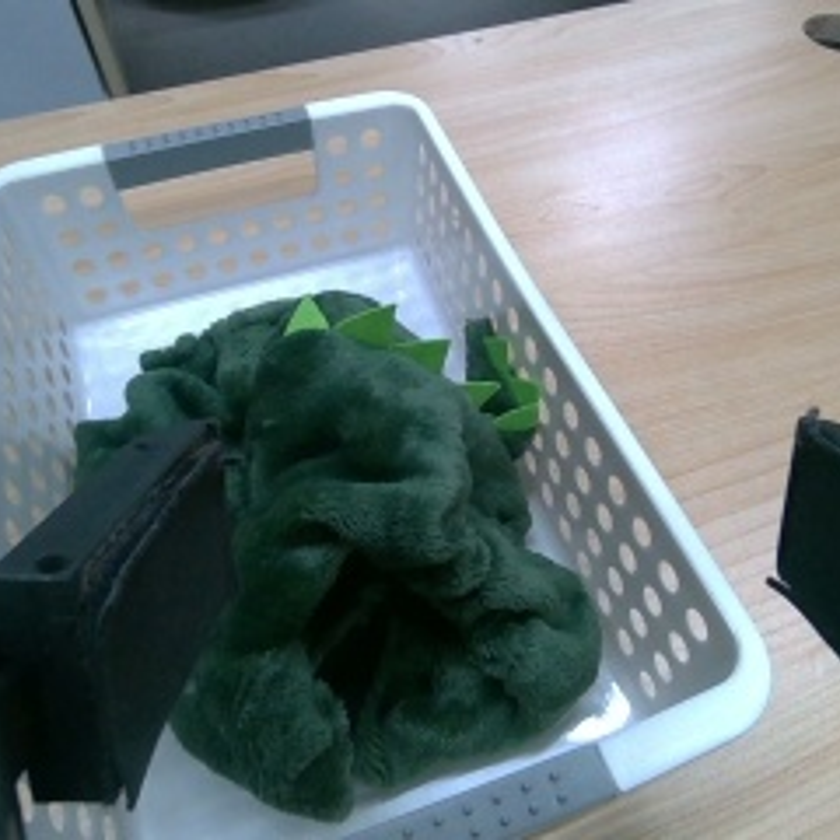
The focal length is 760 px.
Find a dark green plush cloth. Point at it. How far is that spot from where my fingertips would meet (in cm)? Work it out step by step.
Where the fingertips would meet: at (492, 470), depth: about 11.4 cm
Dark green plush cloth: at (404, 652), depth: about 21.8 cm
Forward = object depth - fingertip depth = 21.8 - 11.4 = 10.4 cm
Right of the fingertips: about -1.6 cm
Down from the fingertips: about 5.9 cm
Distance = sqrt(forward^2 + right^2 + down^2) = sqrt(10.4^2 + (-1.6)^2 + 5.9^2) = 12.1 cm
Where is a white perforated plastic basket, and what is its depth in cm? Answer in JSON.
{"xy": [96, 285], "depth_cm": 31.9}
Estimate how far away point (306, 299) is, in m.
0.23
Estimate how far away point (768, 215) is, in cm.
37.8
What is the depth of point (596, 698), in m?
0.24
